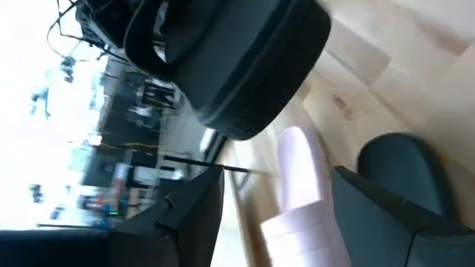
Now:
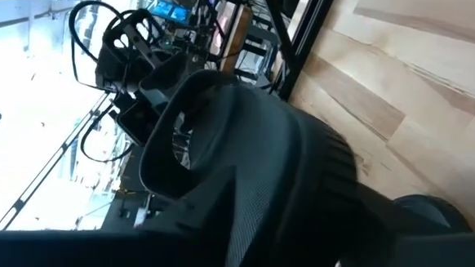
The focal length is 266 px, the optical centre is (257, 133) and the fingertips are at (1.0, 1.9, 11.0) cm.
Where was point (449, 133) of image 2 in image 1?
[432, 75]
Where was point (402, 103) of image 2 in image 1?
[389, 46]
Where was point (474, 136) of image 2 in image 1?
[456, 77]
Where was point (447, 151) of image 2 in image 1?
[428, 92]
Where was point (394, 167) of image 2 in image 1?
[374, 110]
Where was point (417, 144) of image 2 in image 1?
[399, 86]
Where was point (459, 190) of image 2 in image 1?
[434, 129]
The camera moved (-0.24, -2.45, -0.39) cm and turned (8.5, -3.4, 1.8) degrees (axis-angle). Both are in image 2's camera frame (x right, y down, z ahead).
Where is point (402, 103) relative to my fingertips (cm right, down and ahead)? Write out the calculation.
Match in image 1: (389, 46)
Lens distortion: small
Corrected for the turn = (389, 46) rotated by (-8.5, 3.4, -1.8) degrees = (402, 82)
Parallax in y = 82 − 103 = -21 px
Pixels from centre = 82 − 133 = -51 px
Depth = (focal length × move down − pixels from centre × move ahead) ÷ parallax = (266 × (-2.45) − (-51) × (-0.39)) ÷ (-21) = (-651.7 − 19.89) ÷ (-21) = -671.59 ÷ (-21) = 32.0 cm
Right of the camera ≈ 17.6 cm
Down from the camera ≈ -3.6 cm
Offset = (right, down, depth) − fingertips = (17.6, -3.6, 32.0) − (1.0, 1.9, 11.0) = (16.6, -5.5, 21.0) cm
Would the fingertips close on that exact spot? no
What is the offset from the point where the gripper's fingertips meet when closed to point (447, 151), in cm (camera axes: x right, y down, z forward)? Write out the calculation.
Match in image 1: (428, 92)
Lens distortion: small
Corrected for the turn = (428, 92) rotated by (-8.5, 3.4, -1.8) degrees = (448, 125)
Parallax in y = 125 − 151 = -26 px
Pixels from centre = 125 − 133 = -8 px
Depth = (focal length × move down − pixels from centre × move ahead) ÷ parallax = (266 × (-2.45) − (-8) × (-0.39)) ÷ (-26) = (-651.7 − 3.12) ÷ (-26) = -654.82 ÷ (-26) = 25.2 cm
Right of the camera ≈ 18.2 cm
Down from the camera ≈ 1.8 cm
Offset = (right, down, depth) − fingertips = (18.2, 1.8, 25.2) − (1.0, 1.9, 11.0) = (17.2, -0.1, 14.2) cm
Would the fingertips close on that exact spot? no
